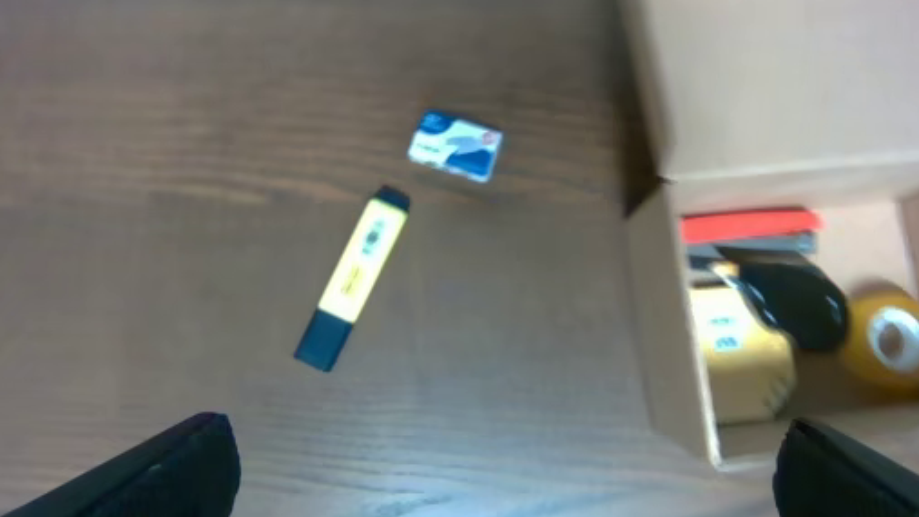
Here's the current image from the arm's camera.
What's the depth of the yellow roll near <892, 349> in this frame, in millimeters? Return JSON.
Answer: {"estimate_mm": 360}
